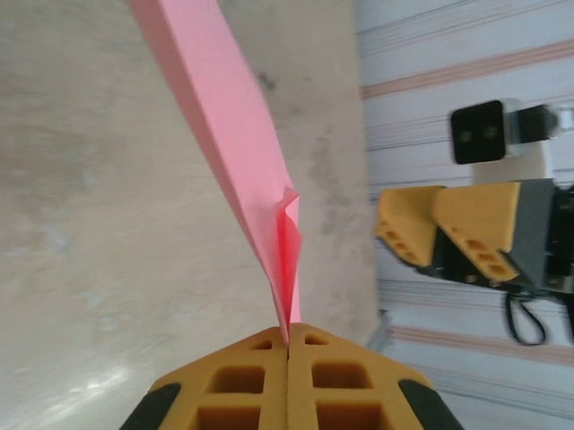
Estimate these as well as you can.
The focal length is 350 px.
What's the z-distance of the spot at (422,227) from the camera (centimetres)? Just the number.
23.2
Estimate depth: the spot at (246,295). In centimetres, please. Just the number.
35.7
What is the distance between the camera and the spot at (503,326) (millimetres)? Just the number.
644
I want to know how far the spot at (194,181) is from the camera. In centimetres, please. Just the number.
30.1
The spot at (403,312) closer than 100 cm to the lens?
Yes
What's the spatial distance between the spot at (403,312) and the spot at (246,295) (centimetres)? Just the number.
49.5
